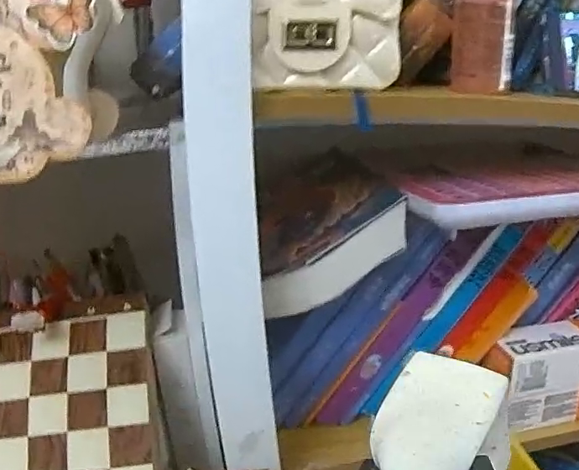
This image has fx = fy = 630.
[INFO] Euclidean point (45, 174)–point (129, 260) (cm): 16.3
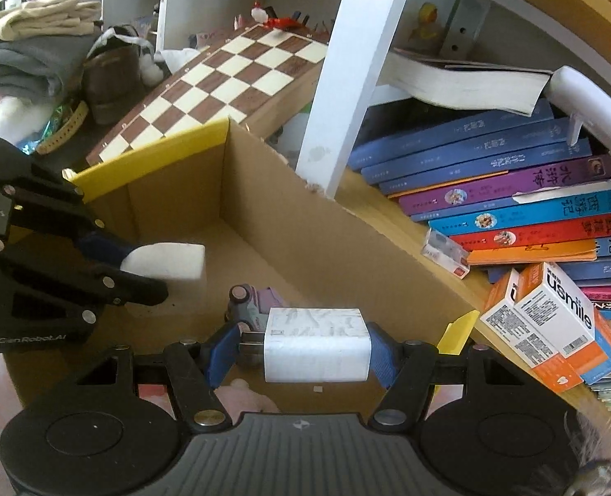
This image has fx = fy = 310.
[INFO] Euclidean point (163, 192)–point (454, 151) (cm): 26.8
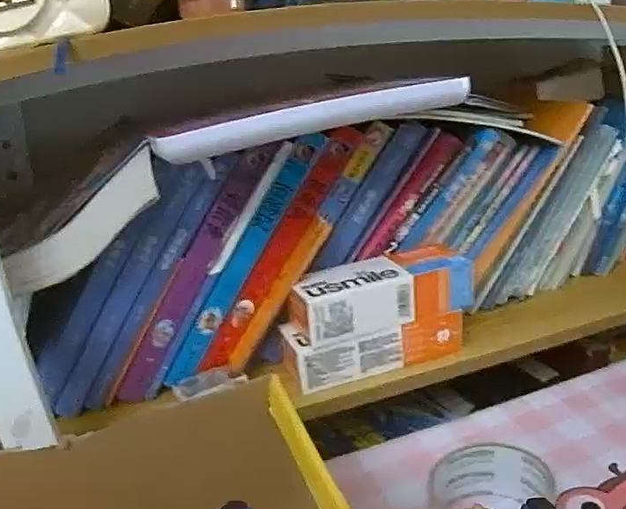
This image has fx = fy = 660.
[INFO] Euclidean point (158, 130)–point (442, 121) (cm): 24.4
